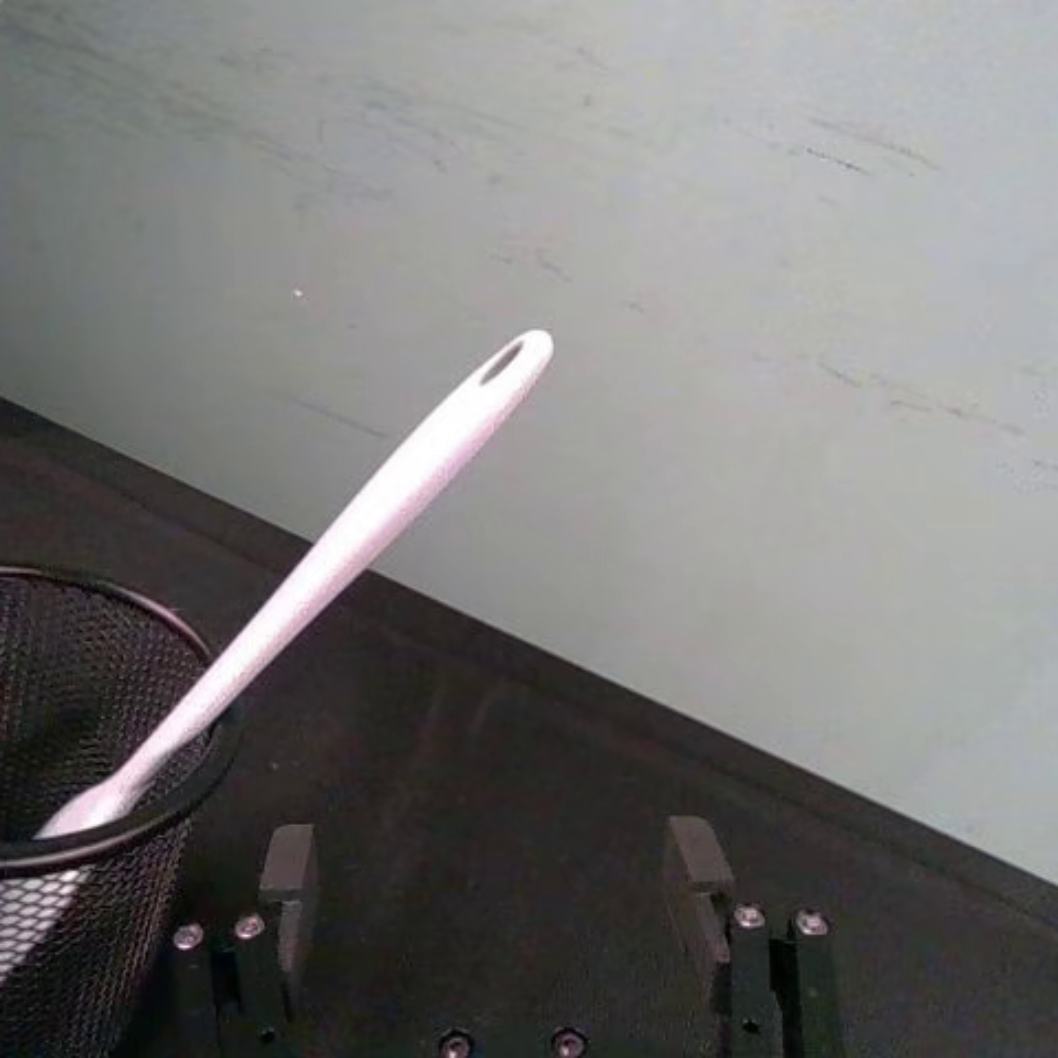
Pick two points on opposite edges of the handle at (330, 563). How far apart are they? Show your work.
True size ≈ 12.4 cm
Endpoints: (120, 787), (548, 333)
Apparent size = √((548 − 120)² + (787 − 333)²) = 624 px
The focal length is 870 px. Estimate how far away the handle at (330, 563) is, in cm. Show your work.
Distance from the camera = focal length × true size ÷ apparent size = 870 × 12.4 ÷ 624 = 17.3 cm
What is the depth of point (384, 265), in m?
0.71
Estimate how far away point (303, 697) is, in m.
0.35
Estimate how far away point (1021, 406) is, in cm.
60.6
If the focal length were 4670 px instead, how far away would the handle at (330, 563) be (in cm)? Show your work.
Distance from the camera = focal length × true size ÷ apparent size = 4670 × 12.4 ÷ 624 = 92.8 cm
